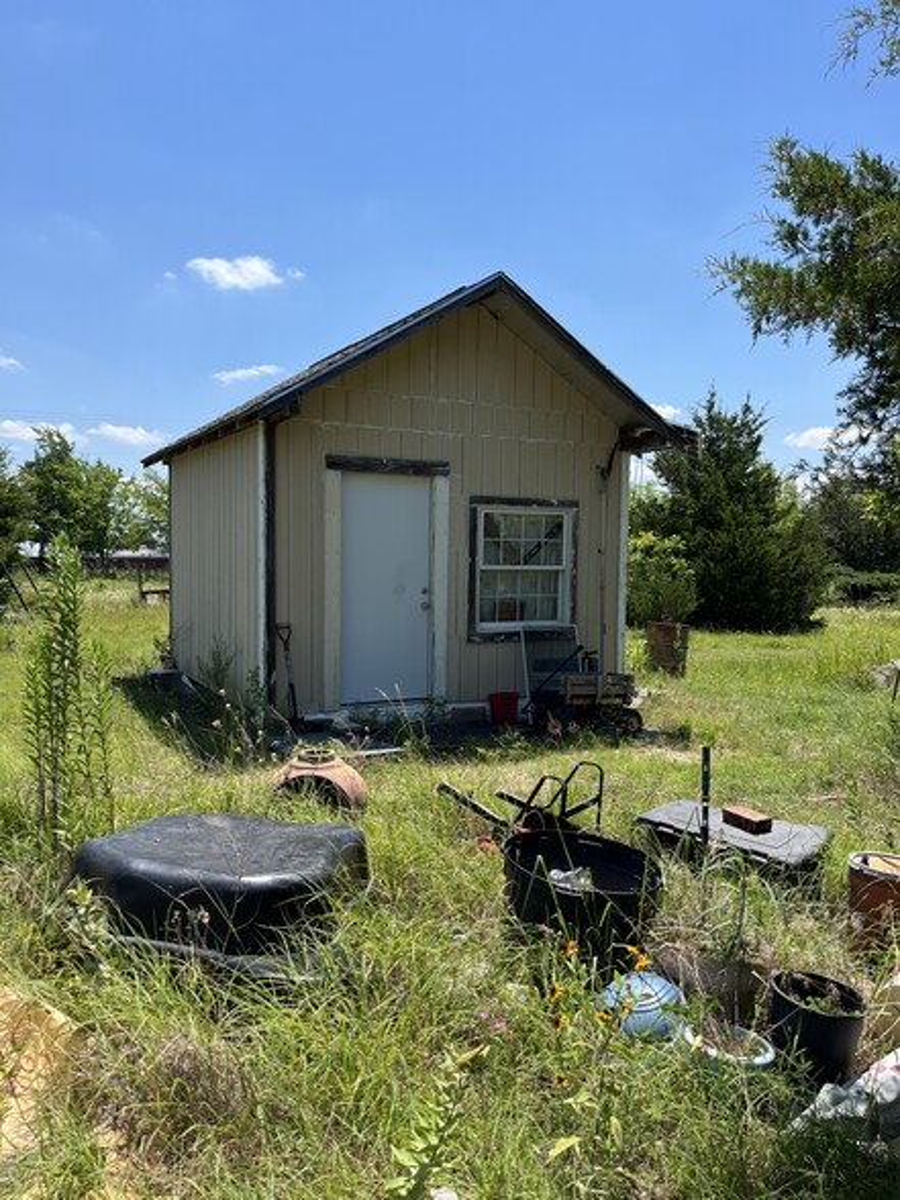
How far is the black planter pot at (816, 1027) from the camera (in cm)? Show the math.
Opposite edges: (817, 973), (818, 1083)
Actual size ≈ 32.6 cm
Apparent size = √((818 − 817)² + (1083 − 973)²) = 110 px
Focal length ≈ 840 px
Depth = focal length × actual size ÷ apparent size = 840 × 32.6 ÷ 110 = 248.9 cm
